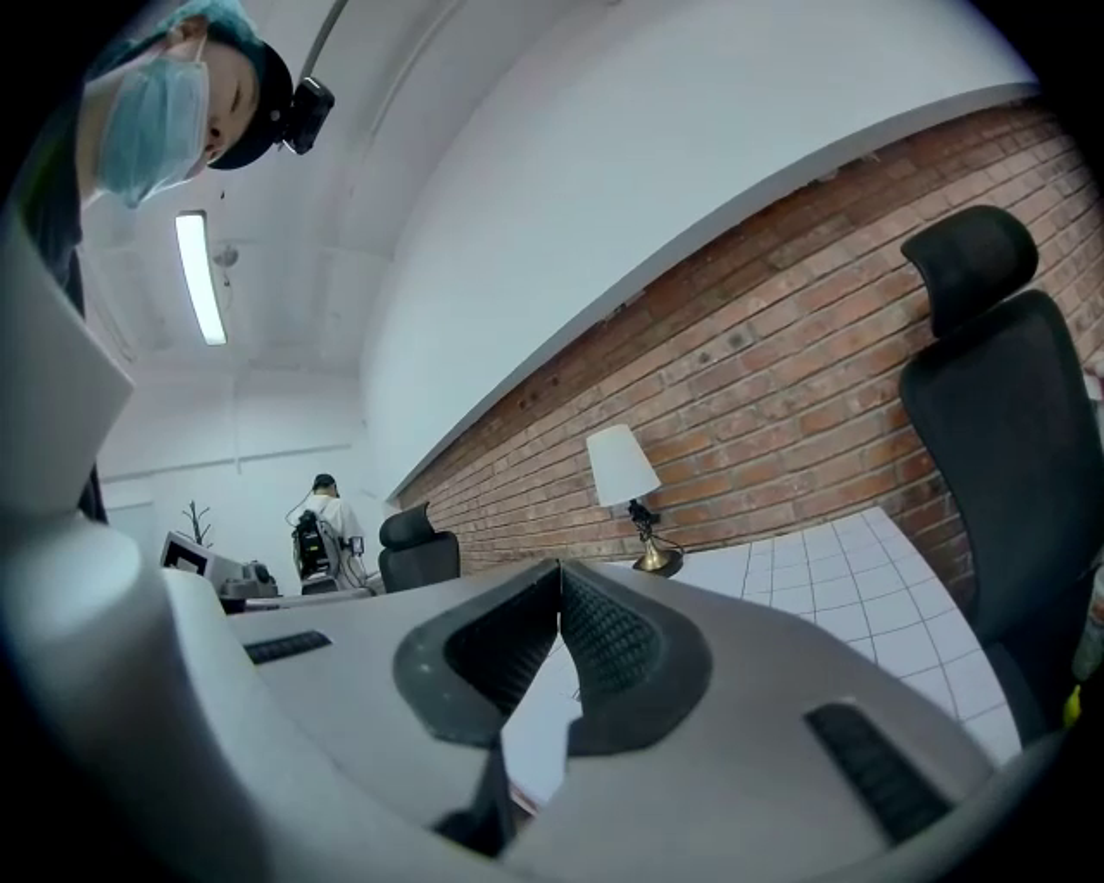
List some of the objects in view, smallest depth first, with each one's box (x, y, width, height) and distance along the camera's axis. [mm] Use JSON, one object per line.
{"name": "white table lamp", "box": [586, 424, 95, 152], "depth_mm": 584}
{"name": "black office chair", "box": [378, 504, 83, 89], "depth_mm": 1020}

